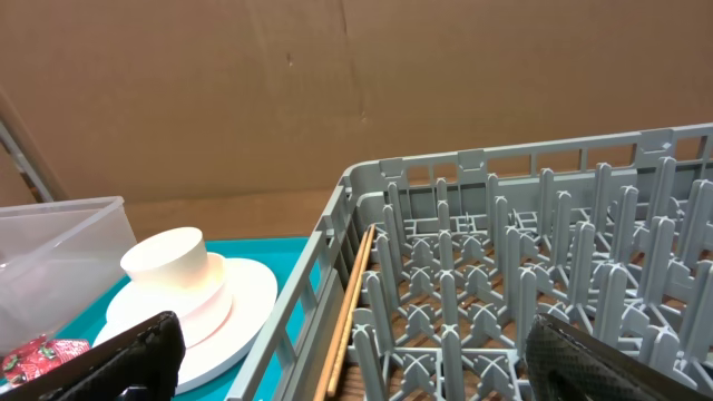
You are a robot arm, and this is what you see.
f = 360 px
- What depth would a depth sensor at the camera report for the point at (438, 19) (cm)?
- about 51.4 cm
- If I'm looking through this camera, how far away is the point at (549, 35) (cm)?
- about 49.0 cm
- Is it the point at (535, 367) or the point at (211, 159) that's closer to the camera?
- the point at (535, 367)
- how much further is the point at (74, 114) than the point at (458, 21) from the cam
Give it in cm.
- about 25.0 cm
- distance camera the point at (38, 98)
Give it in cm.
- about 76.5 cm
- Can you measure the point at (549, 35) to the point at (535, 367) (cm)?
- about 52.9 cm
